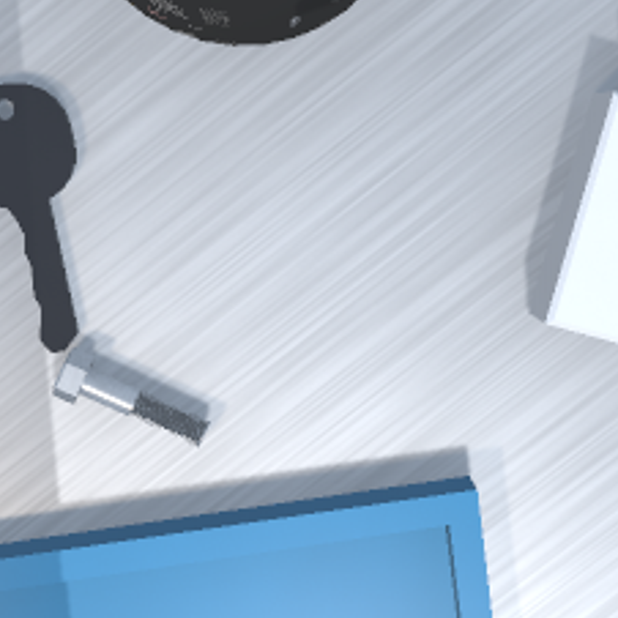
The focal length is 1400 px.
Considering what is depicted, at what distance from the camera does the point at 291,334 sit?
28.5 cm

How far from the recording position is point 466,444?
0.948 feet

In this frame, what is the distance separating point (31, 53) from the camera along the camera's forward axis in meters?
0.277

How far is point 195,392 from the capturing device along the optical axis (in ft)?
0.938

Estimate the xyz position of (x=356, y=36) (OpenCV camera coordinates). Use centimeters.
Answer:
(1.0, -5.3, 27.8)

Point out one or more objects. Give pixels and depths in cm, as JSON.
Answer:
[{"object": "key", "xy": [23, 184], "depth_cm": 27.6}, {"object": "bolt", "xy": [121, 397], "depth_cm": 27.8}]

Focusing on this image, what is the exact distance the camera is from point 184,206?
0.923ft

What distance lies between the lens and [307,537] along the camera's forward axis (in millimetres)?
278

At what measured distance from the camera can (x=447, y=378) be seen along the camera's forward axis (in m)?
0.287

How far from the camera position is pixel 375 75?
0.916 feet
